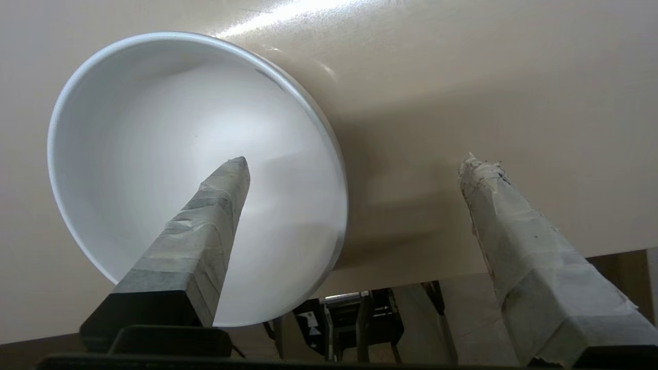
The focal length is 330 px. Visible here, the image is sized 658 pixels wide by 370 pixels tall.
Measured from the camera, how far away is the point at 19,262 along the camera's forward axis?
0.206 m

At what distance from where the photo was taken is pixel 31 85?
16.7cm

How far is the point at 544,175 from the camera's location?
160 mm

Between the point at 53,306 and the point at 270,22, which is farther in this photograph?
the point at 53,306

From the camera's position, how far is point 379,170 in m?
0.169

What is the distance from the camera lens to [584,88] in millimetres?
145

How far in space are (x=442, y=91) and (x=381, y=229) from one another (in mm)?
76

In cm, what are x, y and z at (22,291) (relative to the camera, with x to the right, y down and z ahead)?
(-19.6, 6.7, 21.3)

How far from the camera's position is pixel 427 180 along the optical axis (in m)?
0.168

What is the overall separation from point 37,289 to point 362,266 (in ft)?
0.679

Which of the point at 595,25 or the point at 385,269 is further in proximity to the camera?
the point at 385,269

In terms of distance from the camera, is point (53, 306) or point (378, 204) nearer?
point (378, 204)

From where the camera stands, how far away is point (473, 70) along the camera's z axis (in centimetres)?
14.7

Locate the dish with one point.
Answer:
(169,154)

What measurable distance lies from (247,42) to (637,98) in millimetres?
176

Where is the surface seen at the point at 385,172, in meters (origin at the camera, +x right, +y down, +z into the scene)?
(0.029, -0.007, 0.169)

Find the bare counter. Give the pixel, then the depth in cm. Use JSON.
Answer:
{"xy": [462, 77], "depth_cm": 14.9}

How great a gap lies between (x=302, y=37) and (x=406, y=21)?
0.152ft

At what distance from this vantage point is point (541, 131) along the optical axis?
0.153 meters
